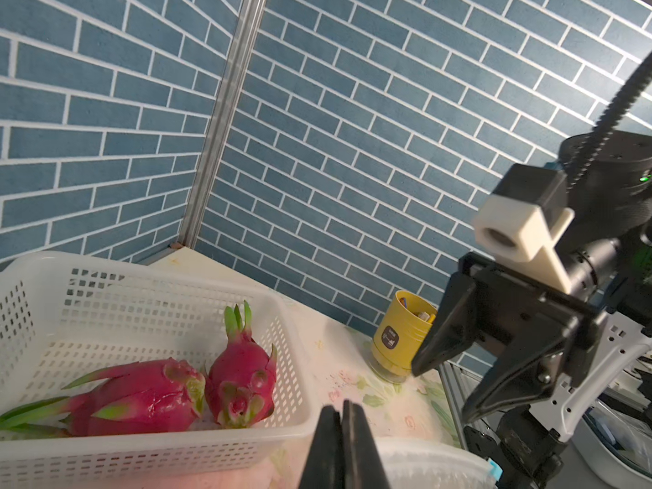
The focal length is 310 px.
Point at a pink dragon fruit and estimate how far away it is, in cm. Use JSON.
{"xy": [242, 377], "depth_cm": 37.7}
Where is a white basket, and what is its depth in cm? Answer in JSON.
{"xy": [69, 314], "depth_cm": 41.7}
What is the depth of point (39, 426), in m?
0.319
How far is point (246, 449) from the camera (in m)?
0.343
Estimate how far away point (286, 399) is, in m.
0.403
